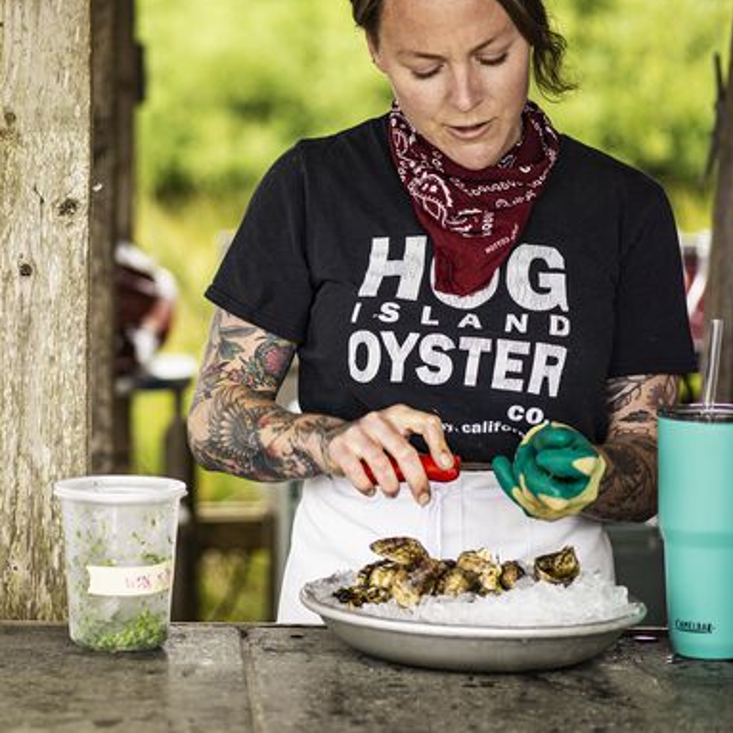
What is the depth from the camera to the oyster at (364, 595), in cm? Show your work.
Edge pixels: (333, 595), (390, 597)
Actual span parallel to the image plane: about 6.9 cm
Span in the image = sqrt((390 - 333)^2 + (597 - 595)^2) = 57 px
Focal length: about 1770 px
Depth = focal length * actual span / span in the image = 1770 * 6.9 / 57 = 214.3 cm
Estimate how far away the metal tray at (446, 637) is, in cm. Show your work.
Edge pixels: (300, 593), (637, 624)
Actual span parallel to the image plane: about 38.5 cm
Span in the image = sqrt((637 - 300)^2 + (624 - 593)^2) = 338 px
Depth = focal length * actual span / span in the image = 1770 * 38.5 / 338 = 201.6 cm
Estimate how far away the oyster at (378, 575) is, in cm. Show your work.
Edge pixels: (355, 584), (402, 567)
Actual span parallel to the image plane: about 5.9 cm
Span in the image = sqrt((402 - 355)^2 + (584 - 567)^2) = 50 px
Depth = focal length * actual span / span in the image = 1770 * 5.9 / 50 = 208.9 cm
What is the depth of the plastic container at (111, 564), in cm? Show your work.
Edge pixels: (119, 475), (119, 652)
Actual span parallel to the image plane: about 21.5 cm
Span in the image = 652 - 475 = 177 px
Depth = focal length * actual span / span in the image = 1770 * 21.5 / 177 = 215.0 cm
